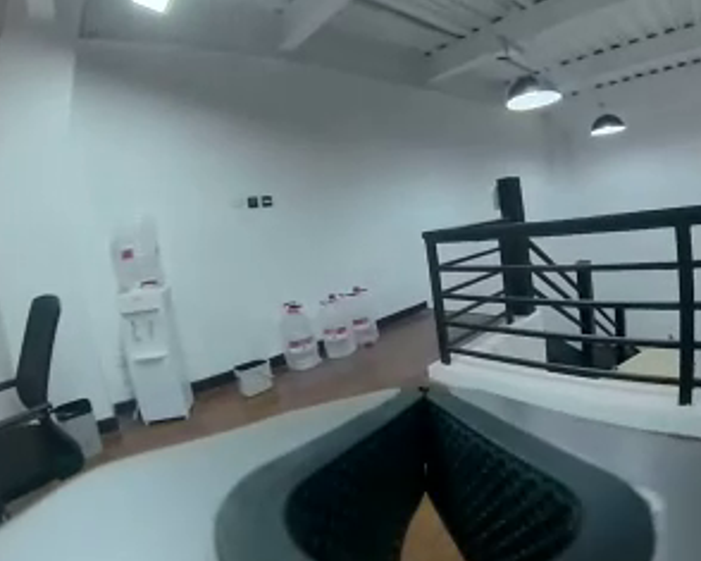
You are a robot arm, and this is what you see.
For point (535,130) and point (265,361), which is farther from the camera?
Answer: Point (535,130) is the farther one.
Please estimate how far point (265,361) lies from point (242,309). (Unit: m)
Answer: 0.47 m
Let me know the depth of point (327,216). (Unit: m)
Answer: Close to 3.19 m.
please estimate depth for point (690,259)
(Unit: m)
Answer: I'd estimate 1.00 m.
Between point (308,323) and point (237,397), which is further from where the shot was taken?
Answer: Probably point (308,323).
How far is point (242,309) from where the picture was taken in m?
Answer: Around 2.82 m.
Tell me how far it is between point (535,130) and point (308,323). (Unit: m)
Answer: Roughly 5.18 m.
